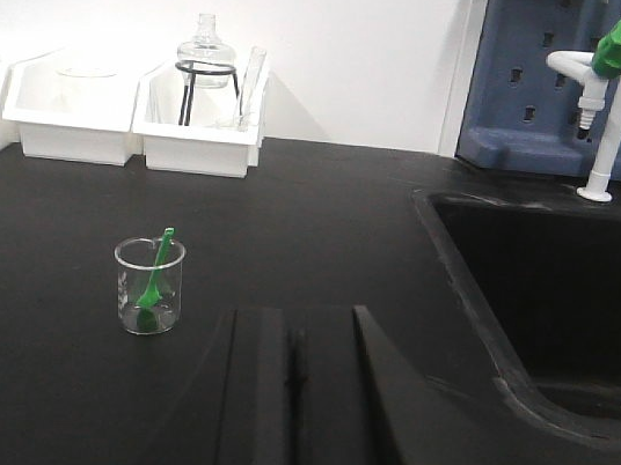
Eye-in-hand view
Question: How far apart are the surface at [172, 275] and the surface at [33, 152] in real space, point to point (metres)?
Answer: 0.427 metres

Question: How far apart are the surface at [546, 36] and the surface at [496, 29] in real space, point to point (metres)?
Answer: 0.074 metres

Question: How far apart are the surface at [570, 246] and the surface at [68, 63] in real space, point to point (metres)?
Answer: 0.748 metres

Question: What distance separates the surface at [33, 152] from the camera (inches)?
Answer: 28.5 inches

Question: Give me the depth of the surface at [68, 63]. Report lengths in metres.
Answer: 0.822 metres

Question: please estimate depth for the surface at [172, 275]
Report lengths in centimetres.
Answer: 41.0 centimetres

